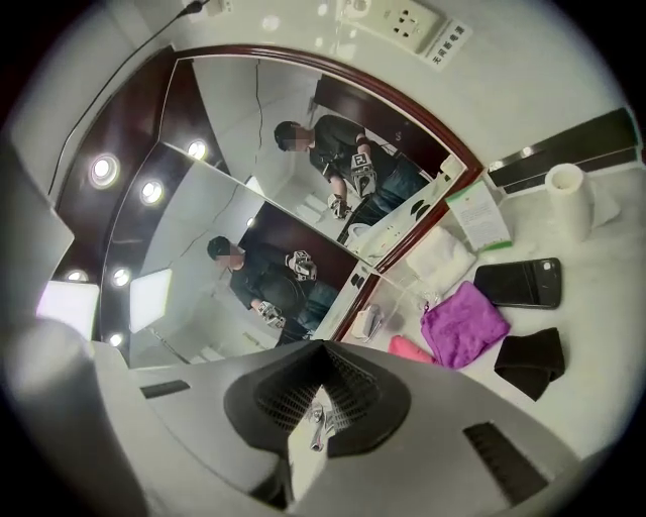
Query: From the camera's point of view, is the spot at pixel (244, 337) more than 4 m away? (yes/no)
Result: No
Query: From the camera's point of view, is the spot at pixel (446, 293) more than 0.1 m away? (yes/no)
Result: Yes
Query: From the camera's point of view, is the spot at pixel (401, 305) more than 0.3 m away? (yes/no)
Result: Yes
Query: From the camera's point of view, is the spot at pixel (438, 254) more than 0.7 m away? (yes/no)
Result: No
